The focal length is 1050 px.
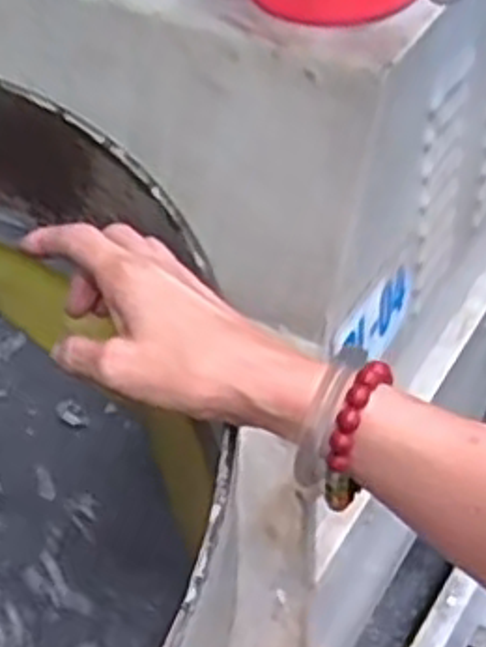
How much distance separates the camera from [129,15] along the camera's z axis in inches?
31.89

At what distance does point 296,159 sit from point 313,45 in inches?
3.21

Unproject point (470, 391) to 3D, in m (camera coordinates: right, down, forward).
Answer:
(0.301, 0.093, 1.408)

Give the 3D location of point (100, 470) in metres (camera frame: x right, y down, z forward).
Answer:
(-0.100, 0.102, 0.720)

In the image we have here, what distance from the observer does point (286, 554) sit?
57.0 cm

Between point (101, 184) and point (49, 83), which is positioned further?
point (49, 83)

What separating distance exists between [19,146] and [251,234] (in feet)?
0.567

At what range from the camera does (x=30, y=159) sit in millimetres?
709

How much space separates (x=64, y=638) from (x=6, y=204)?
12.12 inches

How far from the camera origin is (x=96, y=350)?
0.459 m

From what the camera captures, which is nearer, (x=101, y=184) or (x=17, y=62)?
(x=101, y=184)

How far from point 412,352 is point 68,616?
0.619 m

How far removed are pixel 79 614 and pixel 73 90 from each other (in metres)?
0.393

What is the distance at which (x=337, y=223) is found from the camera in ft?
2.498

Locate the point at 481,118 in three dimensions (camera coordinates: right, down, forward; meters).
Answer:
(0.210, -0.177, 0.981)

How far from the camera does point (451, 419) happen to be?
424mm

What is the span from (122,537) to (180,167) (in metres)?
0.280

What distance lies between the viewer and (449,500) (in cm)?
41.5

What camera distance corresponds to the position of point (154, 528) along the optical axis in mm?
667

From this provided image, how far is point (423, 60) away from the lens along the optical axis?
786 millimetres
